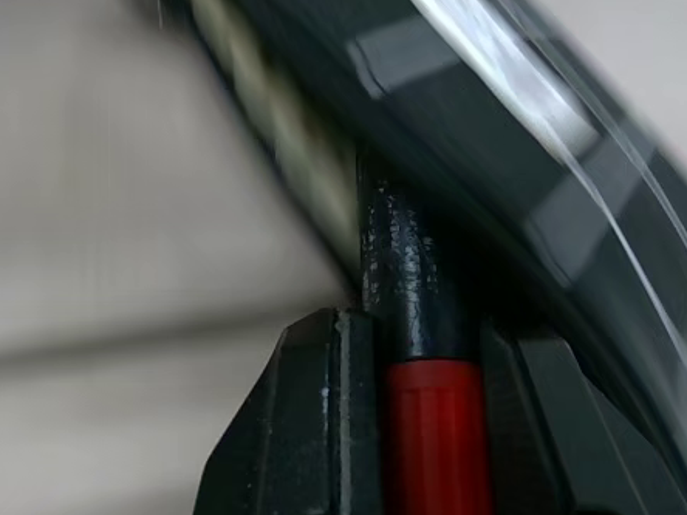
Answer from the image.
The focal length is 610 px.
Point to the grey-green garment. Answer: I can't tell, because I don't see any grey-green garment.
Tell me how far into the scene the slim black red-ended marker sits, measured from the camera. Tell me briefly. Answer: 2.9 inches.
